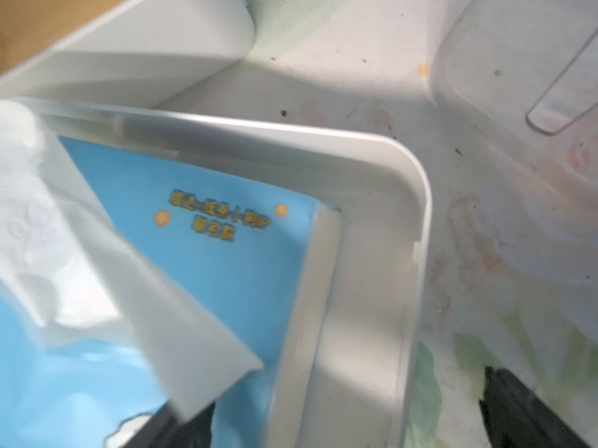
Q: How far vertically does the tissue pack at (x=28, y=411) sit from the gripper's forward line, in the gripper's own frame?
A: 0.019 m down
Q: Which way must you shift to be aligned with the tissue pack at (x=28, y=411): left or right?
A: left
